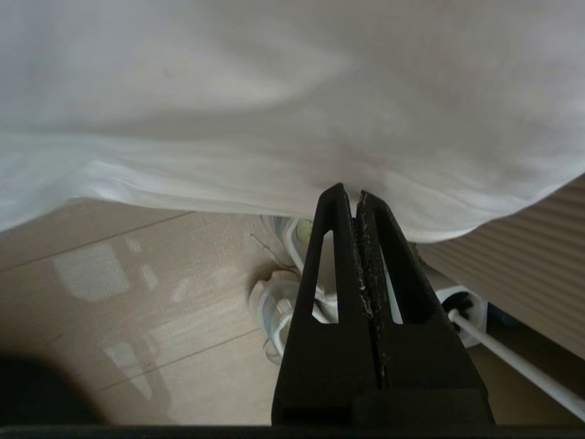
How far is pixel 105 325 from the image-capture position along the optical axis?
593mm

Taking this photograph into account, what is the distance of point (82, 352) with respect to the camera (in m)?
0.596

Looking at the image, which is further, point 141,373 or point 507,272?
point 141,373

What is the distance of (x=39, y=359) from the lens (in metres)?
0.582

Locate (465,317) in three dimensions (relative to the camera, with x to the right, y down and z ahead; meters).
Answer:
(0.266, 0.151, 0.587)

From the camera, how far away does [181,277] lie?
60.4 centimetres

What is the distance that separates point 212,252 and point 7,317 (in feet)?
0.908

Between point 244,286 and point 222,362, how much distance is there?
13.6cm

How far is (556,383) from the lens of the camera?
0.406m

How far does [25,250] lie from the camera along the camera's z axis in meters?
0.542

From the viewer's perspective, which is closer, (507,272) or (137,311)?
(507,272)

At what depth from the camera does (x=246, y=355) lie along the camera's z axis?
66.7cm

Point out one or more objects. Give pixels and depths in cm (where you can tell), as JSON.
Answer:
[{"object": "white rod", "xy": [532, 371], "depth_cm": 43.2}, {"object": "duvet", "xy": [300, 92]}]

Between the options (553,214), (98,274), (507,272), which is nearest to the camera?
(553,214)

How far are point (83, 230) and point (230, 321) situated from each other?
0.251 metres

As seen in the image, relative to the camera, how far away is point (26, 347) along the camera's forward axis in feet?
1.881

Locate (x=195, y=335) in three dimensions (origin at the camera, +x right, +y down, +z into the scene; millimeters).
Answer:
(-150, 181, 634)

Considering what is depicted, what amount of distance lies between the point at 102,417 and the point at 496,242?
631mm
